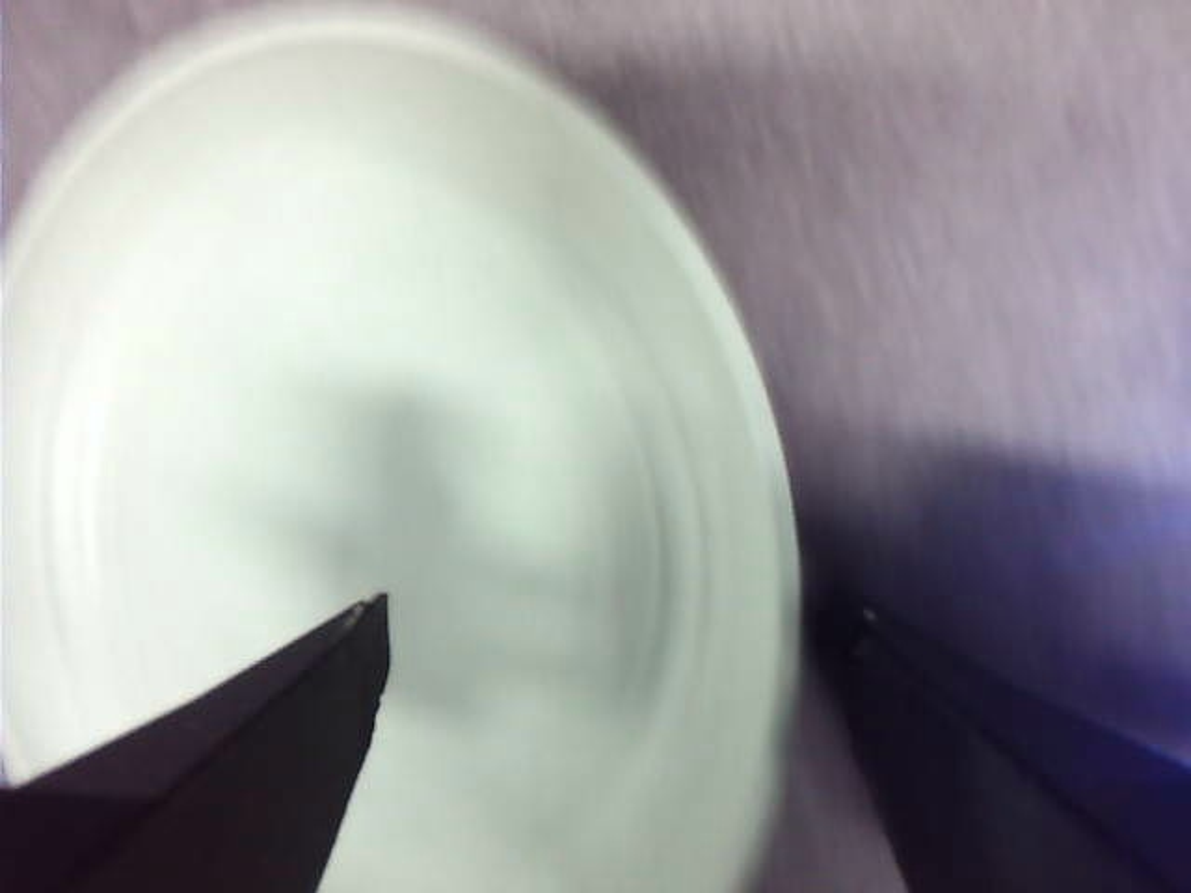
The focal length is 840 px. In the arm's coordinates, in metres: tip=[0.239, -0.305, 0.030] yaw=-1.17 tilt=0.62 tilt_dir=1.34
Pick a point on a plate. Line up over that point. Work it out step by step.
Plate: at (365, 324)
Going straight down, the gripper lands at: (648, 603)
Error right in the image: about -0.060 m
Error up in the image: about 0.050 m
Image right, in the arm's axes = (cos(yaw), sin(yaw)) = (cos(-1.17), sin(-1.17)) = (0.390, -0.921)
Image up, in the arm's axes = (-sin(yaw), cos(yaw)) = (0.921, 0.390)
Move = error right * image right + error up * image up = -0.060 * (0.390, -0.921) + 0.050 * (0.921, 0.390) = (0.023, 0.075) m
Goal = tip + move = (0.239, -0.305) + (0.023, 0.075) = (0.262, -0.230) m
Length of the move = sqrt(0.023^2 + 0.075^2) = 0.078 m
Lined up already (within 0.02 m)? 0.078 >= 0.02, so no
